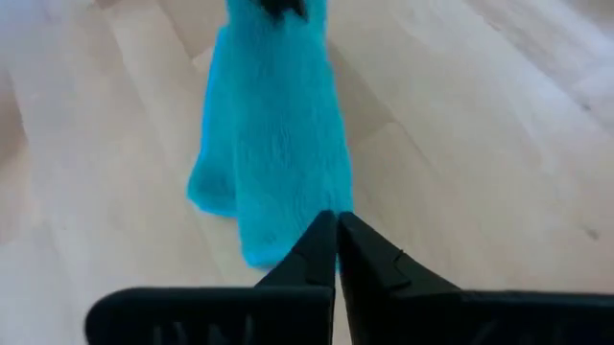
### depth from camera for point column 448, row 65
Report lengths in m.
0.200

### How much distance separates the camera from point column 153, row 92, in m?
0.231

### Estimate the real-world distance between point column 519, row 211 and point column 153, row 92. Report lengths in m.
0.252

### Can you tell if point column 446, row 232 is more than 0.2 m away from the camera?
No

